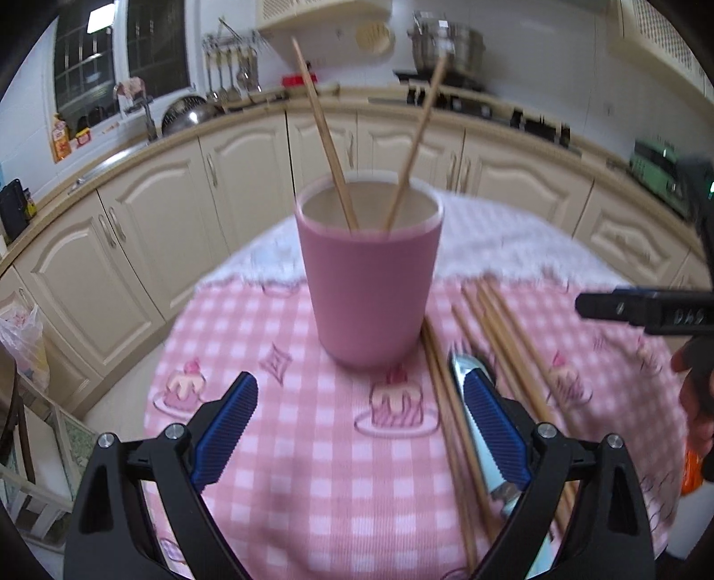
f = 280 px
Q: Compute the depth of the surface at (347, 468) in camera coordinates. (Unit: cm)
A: 14.1 cm
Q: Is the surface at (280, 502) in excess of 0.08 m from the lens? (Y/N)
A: Y
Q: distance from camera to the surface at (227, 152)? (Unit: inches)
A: 35.1 in
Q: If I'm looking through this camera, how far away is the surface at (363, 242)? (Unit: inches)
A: 4.6 in
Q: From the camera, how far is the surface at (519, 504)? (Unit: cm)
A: 4.5 cm
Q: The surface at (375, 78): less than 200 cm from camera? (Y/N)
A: Y
